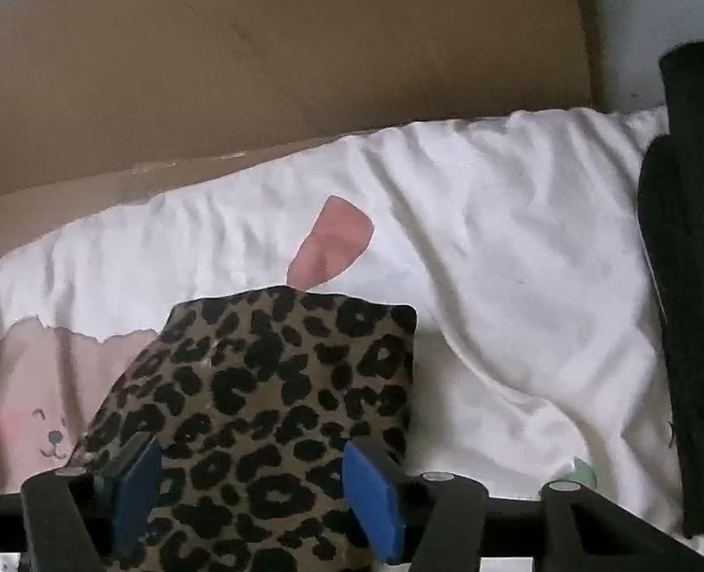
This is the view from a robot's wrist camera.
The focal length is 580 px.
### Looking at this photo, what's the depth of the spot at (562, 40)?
33.0 centimetres

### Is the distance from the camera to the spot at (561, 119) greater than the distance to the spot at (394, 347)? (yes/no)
Yes

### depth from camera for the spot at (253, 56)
40.2 centimetres

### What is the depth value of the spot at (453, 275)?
34.6 centimetres

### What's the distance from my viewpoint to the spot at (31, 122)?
52.8 centimetres

